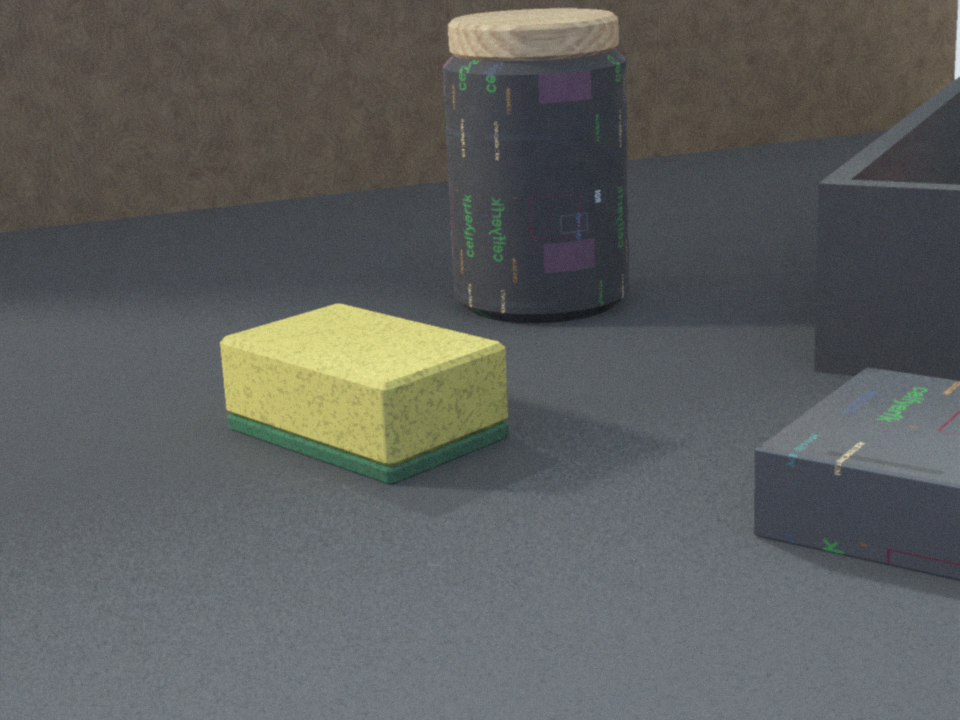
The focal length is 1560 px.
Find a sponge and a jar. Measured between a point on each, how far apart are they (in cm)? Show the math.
Sponge: at (366, 390), depth ≈ 51.5 cm
Jar: at (537, 164), depth ≈ 66.7 cm
Gap in the image plane ≈ 11.2 cm
Depth gap = 66.7 − 51.5 = 15.2 cm
Straight-line distance = √(gap in the image plane² + depth gap²) = √(11.2² + 15.2²) = 18.9 cm
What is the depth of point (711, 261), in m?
0.786
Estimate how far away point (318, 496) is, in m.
0.514
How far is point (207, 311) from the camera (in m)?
0.737
